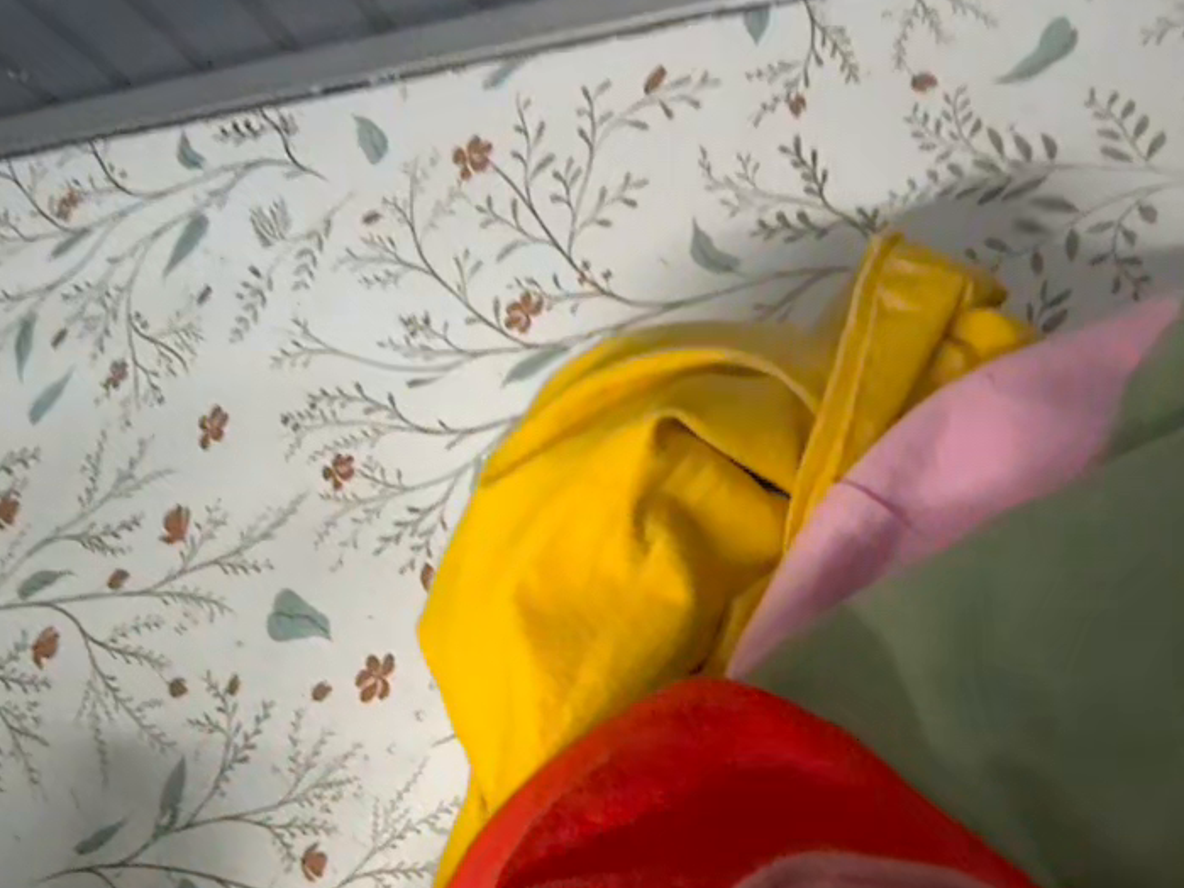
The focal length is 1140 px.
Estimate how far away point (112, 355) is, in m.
0.497
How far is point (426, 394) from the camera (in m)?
0.419
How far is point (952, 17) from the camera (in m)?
0.372
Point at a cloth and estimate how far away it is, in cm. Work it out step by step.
Position in the image: (674, 456)
Opposite edges: (530, 408), (747, 613)
Apparent size = sqrt((747 - 530)^2 + (613 - 408)^2) = 299 px
Physical size: about 6.8 cm
Depth = focal length * physical size / apparent size = 1140 * 6.8 / 299 = 25.9 cm
